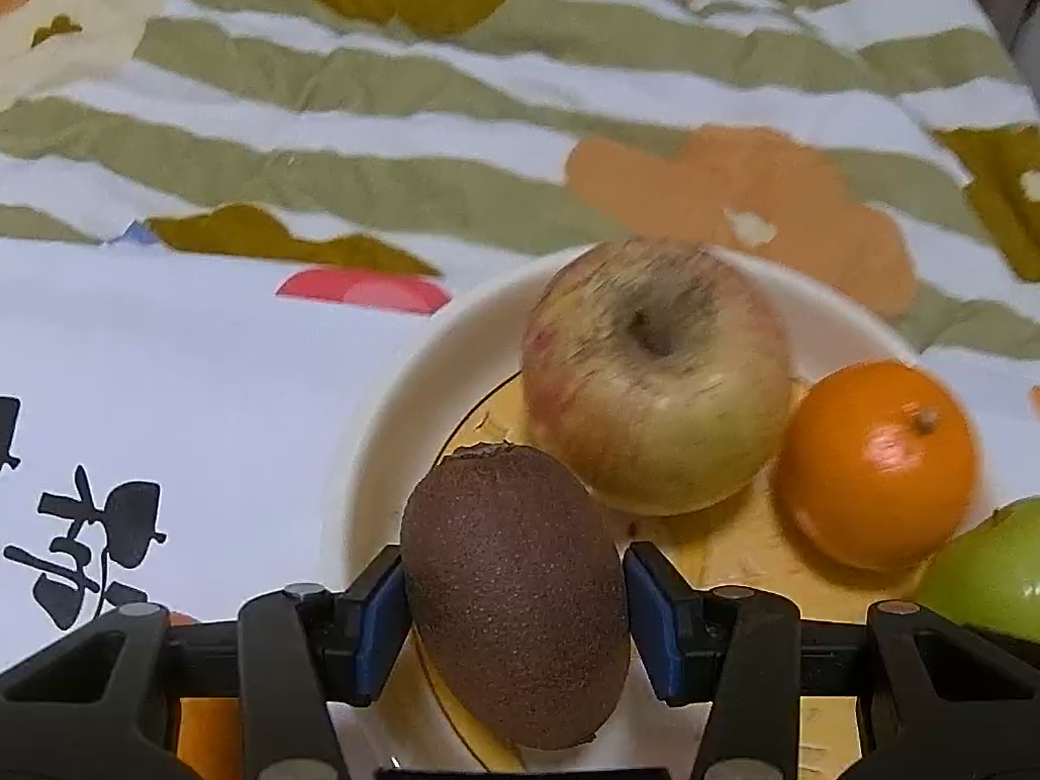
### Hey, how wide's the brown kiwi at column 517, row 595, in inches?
1.6 in

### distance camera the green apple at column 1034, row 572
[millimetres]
139 mm

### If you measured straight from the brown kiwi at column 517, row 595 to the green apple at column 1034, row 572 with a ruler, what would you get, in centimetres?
11.8 cm

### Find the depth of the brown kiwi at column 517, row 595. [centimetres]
13.6 cm

